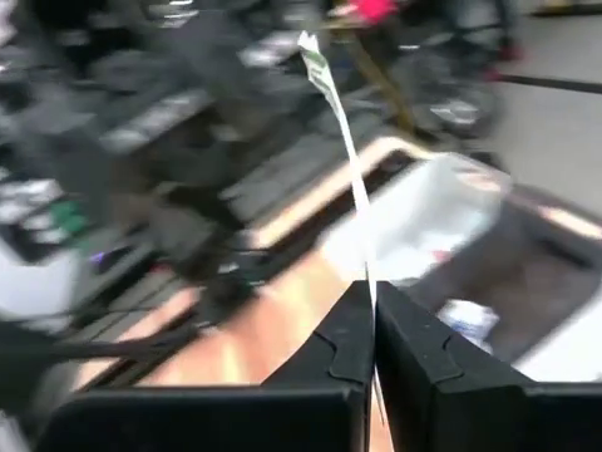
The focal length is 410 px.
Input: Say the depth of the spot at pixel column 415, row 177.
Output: 0.509 meters
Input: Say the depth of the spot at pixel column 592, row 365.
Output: 0.287 meters
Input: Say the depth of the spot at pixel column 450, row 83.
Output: 1.940 meters
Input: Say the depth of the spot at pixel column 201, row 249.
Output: 0.634 meters
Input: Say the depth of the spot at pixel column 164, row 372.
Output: 0.654 meters
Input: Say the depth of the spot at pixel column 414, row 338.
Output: 0.070 meters
